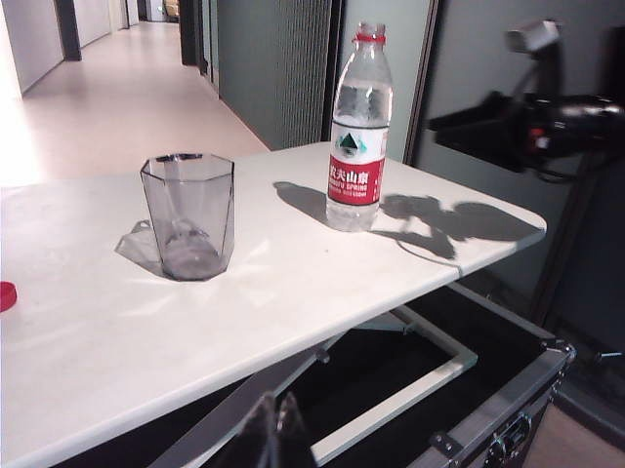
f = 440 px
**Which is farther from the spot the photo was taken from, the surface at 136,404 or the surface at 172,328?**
surface at 172,328

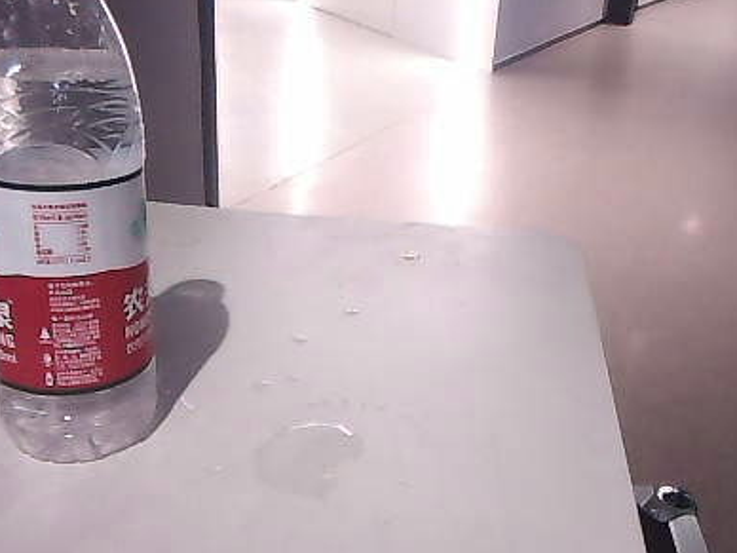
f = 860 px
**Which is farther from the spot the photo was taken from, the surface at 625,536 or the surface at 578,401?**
surface at 578,401

